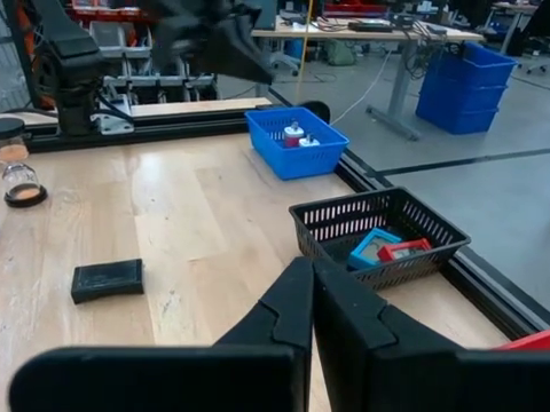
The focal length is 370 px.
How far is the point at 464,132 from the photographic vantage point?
2.994m

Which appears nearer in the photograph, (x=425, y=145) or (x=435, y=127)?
(x=425, y=145)

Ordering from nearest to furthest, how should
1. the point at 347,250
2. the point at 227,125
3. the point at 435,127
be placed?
the point at 347,250 → the point at 227,125 → the point at 435,127

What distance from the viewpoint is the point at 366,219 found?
0.438m

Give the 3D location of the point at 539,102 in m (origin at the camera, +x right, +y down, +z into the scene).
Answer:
(2.728, -1.072, 3.820)

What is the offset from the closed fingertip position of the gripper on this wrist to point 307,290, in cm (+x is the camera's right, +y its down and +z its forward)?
(-0.3, -0.1, -2.8)

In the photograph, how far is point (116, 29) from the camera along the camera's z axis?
6.628 feet

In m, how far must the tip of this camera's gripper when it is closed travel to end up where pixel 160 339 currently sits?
0.245

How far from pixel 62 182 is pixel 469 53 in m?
3.131

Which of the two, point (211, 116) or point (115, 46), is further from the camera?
point (115, 46)

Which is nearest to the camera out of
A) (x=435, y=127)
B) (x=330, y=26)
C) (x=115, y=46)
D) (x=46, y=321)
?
(x=46, y=321)

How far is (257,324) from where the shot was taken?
2.58 inches

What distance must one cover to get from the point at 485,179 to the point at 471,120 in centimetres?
79.7

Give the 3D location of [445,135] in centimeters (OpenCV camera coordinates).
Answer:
(133.6, -55.3, 291.9)

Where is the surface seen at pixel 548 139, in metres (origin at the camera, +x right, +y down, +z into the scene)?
(2.218, -0.544, 2.999)

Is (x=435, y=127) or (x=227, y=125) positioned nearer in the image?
(x=227, y=125)

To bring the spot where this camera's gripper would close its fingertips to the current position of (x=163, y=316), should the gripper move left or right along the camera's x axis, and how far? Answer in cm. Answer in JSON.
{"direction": "left", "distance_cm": 11.0}

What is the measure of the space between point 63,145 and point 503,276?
1.733 metres

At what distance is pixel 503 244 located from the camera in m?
1.811

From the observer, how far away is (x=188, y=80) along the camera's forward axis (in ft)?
7.145

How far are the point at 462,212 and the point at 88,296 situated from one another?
2070 mm

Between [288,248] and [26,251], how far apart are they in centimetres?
27.7

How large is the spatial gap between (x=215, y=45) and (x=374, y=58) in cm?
499.7

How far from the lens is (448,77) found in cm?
286.0

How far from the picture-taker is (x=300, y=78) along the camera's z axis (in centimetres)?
382.7

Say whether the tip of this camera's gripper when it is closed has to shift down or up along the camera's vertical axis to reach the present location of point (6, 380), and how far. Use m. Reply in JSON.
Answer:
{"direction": "down", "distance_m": 0.110}

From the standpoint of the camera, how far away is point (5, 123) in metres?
0.419
